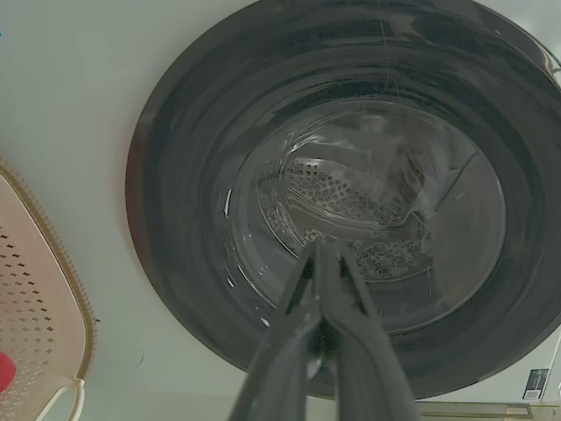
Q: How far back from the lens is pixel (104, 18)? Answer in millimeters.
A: 394
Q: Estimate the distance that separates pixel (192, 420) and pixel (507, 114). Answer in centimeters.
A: 112.6
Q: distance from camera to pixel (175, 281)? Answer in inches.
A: 19.6
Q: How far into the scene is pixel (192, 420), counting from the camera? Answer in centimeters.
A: 112.8
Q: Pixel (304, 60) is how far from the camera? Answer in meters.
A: 0.361
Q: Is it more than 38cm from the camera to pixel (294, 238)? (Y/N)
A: Y
